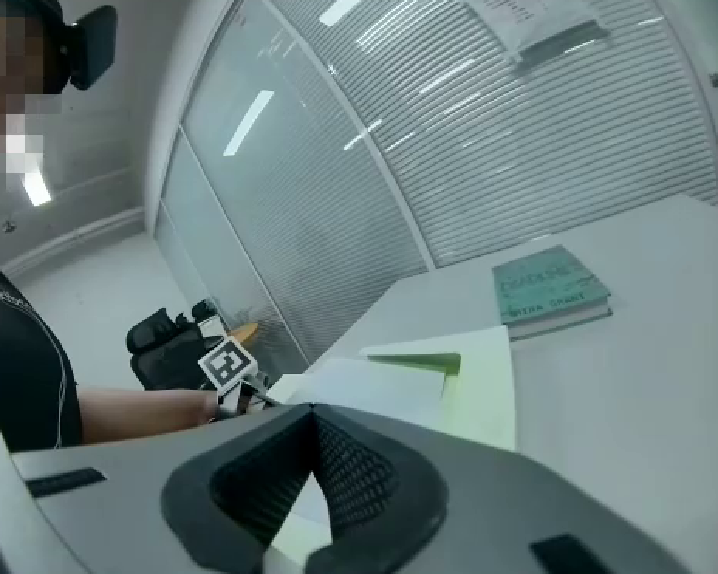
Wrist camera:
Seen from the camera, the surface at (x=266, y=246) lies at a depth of fifty-one inches.
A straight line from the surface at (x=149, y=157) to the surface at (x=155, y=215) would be thirty inches long.
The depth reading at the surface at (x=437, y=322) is twenty inches.
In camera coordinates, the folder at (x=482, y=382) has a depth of nine inches.
